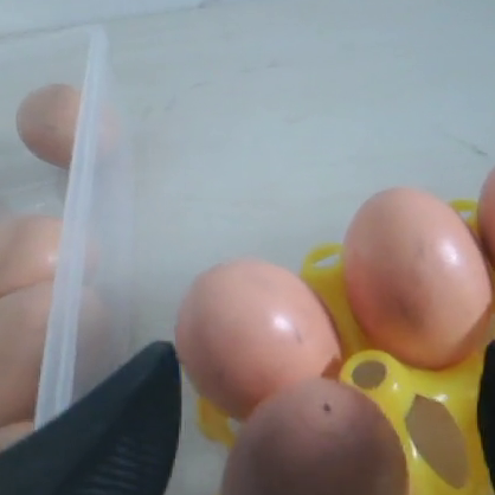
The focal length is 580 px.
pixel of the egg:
<314, 464>
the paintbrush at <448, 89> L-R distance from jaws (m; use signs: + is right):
not in view
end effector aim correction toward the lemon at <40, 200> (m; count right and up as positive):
no lemon in view
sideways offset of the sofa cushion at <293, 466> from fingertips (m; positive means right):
not in frame
